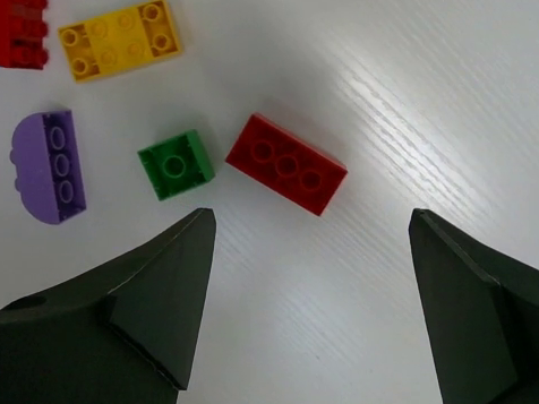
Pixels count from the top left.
[request] On which side of the purple curved brick near x=45, y=158, left or right as the camera sees it, should a brace go so it doesn't tip when the gripper pulls it sideways?
A) right B) left
[reply] A
[request] Is a left pan the correct fix for the yellow brick near x=123, y=40 being off-centre?
A) no B) yes
[reply] B
[request] Is the yellow brick near x=123, y=40 closest to the left or right edge of the photo?
A) right B) left
[reply] B
[request] To slide the purple curved brick near x=45, y=158 toward the centre of the photo, which side of it should I push, left or right?
A) right B) left
[reply] B
